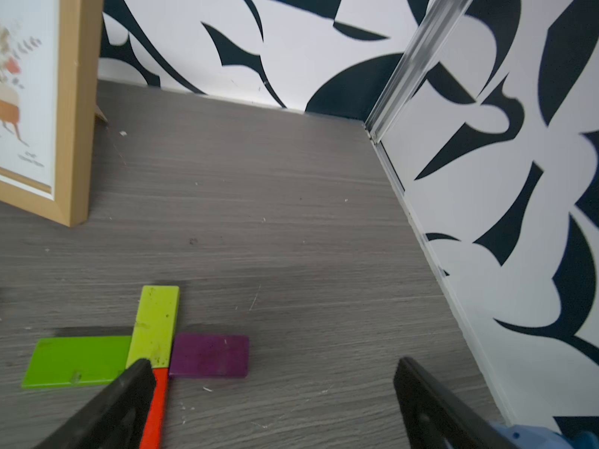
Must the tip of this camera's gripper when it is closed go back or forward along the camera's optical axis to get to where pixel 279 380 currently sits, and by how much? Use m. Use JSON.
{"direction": "forward", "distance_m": 0.114}

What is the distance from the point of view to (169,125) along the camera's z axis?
13.39 inches

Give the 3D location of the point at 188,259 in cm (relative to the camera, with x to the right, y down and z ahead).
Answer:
(-11.2, 3.2, 24.2)

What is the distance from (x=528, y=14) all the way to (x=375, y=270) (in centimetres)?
32.4

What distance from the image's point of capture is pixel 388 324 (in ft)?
0.896

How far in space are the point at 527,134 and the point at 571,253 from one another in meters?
0.127

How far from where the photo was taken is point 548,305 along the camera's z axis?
28.4cm

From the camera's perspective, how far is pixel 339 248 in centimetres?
31.1

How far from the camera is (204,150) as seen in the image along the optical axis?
1.100ft

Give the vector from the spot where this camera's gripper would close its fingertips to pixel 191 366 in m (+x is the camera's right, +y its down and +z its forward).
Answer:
(-0.075, 0.049, 0.090)

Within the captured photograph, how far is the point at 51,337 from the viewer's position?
16.3 centimetres

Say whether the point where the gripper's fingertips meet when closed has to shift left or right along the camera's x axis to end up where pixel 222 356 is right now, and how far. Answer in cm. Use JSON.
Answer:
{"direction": "left", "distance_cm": 5.5}

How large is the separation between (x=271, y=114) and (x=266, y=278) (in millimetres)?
287

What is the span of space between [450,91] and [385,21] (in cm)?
13.9

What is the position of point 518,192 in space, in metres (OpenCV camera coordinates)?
(0.250, -0.034, 0.311)

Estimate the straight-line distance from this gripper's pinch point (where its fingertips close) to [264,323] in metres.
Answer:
0.143

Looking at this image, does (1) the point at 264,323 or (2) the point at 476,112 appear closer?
(1) the point at 264,323

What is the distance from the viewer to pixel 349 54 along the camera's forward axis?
42.4 centimetres

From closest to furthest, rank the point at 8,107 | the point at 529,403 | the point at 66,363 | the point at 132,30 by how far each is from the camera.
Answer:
1. the point at 66,363
2. the point at 8,107
3. the point at 529,403
4. the point at 132,30

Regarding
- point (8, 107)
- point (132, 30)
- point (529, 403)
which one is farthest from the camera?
point (132, 30)

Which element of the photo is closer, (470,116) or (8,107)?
(8,107)

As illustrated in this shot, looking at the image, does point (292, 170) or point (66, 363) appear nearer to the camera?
point (66, 363)

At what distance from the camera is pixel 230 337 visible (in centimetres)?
20.6

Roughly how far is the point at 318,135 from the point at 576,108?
295mm

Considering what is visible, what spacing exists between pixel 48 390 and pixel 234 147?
0.300m

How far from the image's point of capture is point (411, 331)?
27.8 centimetres

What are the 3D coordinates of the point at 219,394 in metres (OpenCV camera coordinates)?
(-0.063, 0.123, 0.190)
